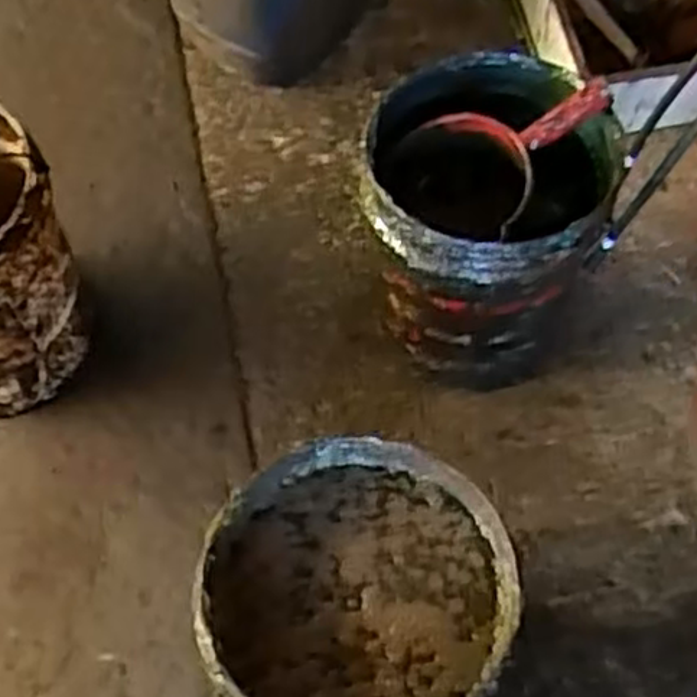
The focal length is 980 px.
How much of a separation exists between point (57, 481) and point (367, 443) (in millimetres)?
596

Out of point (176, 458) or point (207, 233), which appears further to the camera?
point (207, 233)

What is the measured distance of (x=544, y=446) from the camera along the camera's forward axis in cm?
141.1

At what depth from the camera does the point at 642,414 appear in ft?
4.724

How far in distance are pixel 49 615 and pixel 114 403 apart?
13.43 inches

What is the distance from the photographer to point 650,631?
4.184ft

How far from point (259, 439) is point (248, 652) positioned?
54.3 centimetres

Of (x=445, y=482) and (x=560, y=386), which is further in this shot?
(x=560, y=386)

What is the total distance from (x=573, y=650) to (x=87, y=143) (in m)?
1.174

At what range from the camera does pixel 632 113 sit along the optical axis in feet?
5.531

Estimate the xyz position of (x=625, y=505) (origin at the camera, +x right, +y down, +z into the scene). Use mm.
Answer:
(387, 220, 1365)

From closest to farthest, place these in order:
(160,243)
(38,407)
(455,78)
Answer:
(455,78) → (38,407) → (160,243)

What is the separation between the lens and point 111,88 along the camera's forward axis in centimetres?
178.0

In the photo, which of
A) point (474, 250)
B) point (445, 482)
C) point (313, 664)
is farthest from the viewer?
point (474, 250)

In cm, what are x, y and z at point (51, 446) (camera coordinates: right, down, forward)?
(-43.7, 14.4, 141.6)

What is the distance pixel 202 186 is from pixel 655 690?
42.04 inches

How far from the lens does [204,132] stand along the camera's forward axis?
1771mm

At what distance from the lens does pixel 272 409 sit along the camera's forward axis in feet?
4.785

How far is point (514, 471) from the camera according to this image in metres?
1.381

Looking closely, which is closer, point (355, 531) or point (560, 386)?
point (355, 531)

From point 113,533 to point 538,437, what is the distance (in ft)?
2.051

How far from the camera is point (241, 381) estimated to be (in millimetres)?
1486

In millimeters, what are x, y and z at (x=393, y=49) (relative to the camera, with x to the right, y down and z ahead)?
(83, -556, 1866)
